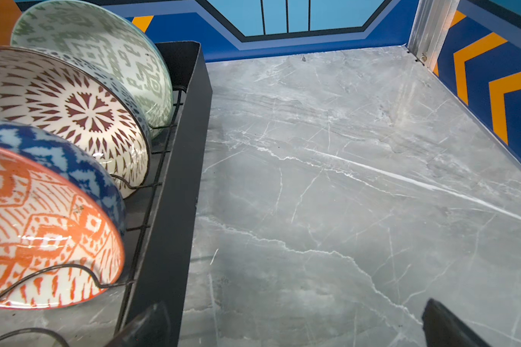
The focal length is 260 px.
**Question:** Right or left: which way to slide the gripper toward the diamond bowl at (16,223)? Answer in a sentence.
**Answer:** With the gripper as reference, the diamond bowl at (16,223) sits to the left.

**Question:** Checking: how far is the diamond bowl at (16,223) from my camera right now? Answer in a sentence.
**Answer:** In camera coordinates, the diamond bowl at (16,223) has a depth of 167 mm.

